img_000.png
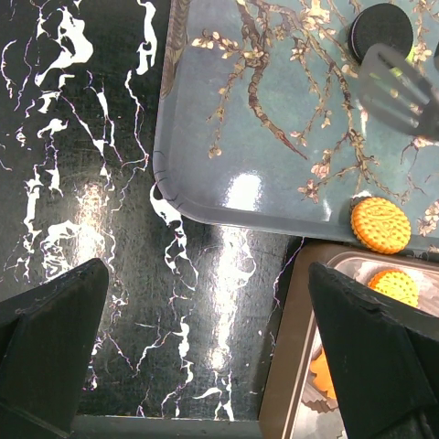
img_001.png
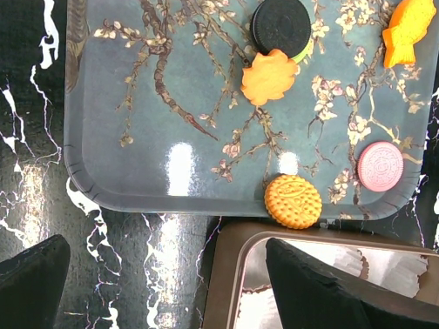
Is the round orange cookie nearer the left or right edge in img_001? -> right
